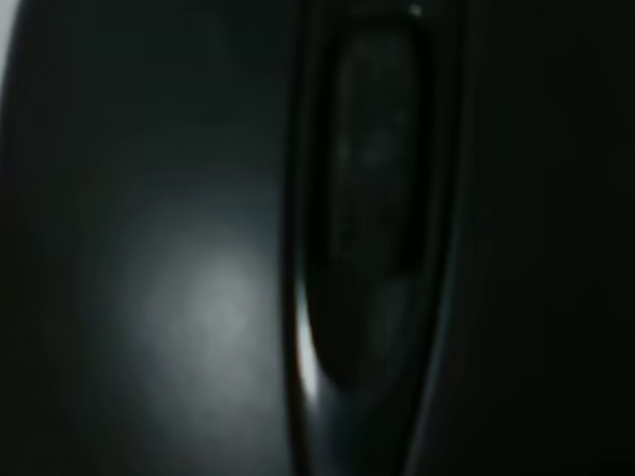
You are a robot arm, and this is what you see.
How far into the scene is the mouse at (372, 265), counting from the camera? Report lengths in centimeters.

9.1 cm

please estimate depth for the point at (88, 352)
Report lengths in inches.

3.6 in

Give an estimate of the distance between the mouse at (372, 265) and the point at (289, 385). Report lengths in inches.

0.4 in

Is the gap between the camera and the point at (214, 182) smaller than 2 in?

no

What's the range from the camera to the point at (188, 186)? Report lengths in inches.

3.6 in

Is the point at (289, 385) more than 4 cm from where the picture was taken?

yes

